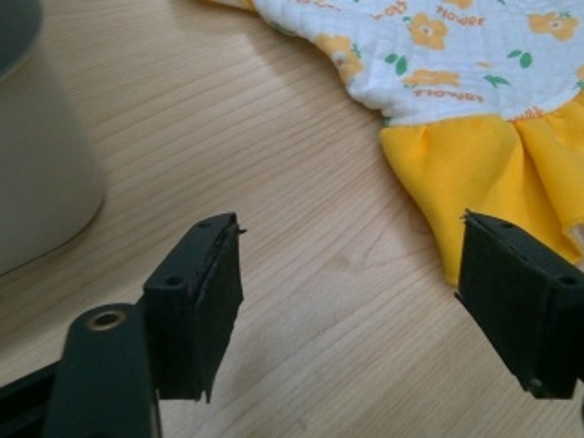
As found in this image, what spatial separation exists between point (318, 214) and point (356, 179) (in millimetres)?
26

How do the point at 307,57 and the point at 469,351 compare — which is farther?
the point at 307,57

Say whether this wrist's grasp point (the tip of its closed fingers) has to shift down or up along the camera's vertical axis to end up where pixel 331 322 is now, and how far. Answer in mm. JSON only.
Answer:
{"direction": "down", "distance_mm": 30}

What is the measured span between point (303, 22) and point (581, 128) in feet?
0.501

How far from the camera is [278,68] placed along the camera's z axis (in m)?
0.217

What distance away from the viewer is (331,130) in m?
0.194

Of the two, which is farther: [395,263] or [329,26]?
[329,26]

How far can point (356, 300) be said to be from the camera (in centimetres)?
14.9

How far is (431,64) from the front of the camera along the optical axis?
0.690 ft

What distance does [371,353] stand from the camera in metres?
0.139

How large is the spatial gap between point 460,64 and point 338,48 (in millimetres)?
68

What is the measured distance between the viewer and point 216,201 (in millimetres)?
171

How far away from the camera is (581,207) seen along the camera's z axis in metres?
0.157

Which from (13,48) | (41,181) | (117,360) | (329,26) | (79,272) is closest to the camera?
(117,360)

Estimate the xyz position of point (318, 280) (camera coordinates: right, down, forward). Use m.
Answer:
(0.010, 0.024, 0.153)

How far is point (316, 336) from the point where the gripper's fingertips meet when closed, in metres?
0.045

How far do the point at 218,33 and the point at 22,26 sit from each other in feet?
0.495

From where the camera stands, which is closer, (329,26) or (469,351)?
(469,351)

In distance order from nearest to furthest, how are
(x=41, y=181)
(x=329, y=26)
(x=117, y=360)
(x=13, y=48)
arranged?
(x=117, y=360), (x=13, y=48), (x=41, y=181), (x=329, y=26)

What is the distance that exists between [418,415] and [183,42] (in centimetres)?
21.7

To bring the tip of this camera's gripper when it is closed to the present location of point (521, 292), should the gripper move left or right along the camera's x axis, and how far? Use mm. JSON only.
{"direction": "right", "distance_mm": 30}

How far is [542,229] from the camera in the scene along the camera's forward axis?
16.7 centimetres

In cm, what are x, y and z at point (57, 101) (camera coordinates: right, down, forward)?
(-7.2, -3.6, 12.5)

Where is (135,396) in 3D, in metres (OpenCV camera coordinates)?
(-0.020, 0.023, 0.052)

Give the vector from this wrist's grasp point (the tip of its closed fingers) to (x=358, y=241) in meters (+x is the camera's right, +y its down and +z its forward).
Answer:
(0.013, 0.002, 0.049)

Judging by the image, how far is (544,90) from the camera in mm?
203

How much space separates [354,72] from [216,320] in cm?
16.0
